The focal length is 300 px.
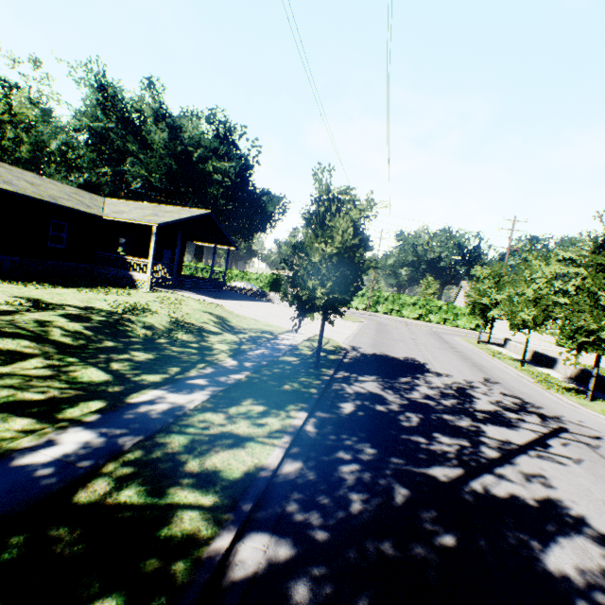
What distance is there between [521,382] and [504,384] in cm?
180

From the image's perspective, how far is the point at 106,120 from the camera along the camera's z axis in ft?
212

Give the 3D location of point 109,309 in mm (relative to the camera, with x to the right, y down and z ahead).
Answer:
(-7564, 277, 11836)

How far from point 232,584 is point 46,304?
38.0ft

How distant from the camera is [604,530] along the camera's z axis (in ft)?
15.1

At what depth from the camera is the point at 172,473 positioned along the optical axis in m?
4.15

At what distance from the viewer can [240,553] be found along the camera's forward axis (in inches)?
129

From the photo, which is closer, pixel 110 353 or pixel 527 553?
pixel 527 553

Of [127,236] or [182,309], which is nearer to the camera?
[182,309]

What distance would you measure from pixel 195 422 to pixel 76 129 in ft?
248

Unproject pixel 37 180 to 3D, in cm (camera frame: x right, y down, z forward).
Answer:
(-1770, -817, 2019)

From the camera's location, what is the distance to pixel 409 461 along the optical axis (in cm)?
565

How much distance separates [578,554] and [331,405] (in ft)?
15.7

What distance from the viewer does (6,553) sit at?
2.76 metres

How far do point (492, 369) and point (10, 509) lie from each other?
18860mm

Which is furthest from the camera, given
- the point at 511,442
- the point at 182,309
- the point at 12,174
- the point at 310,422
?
the point at 12,174

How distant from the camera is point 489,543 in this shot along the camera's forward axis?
13.1ft

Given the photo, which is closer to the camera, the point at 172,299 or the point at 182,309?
the point at 182,309

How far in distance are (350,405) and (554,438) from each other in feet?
17.8

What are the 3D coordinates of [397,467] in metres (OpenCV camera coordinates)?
(1.70, 2.94, 5.40)

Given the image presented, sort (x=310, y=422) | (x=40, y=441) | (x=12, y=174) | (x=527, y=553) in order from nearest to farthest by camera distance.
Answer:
1. (x=527, y=553)
2. (x=40, y=441)
3. (x=310, y=422)
4. (x=12, y=174)

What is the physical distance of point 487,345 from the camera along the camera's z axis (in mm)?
26406

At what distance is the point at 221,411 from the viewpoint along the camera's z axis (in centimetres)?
616
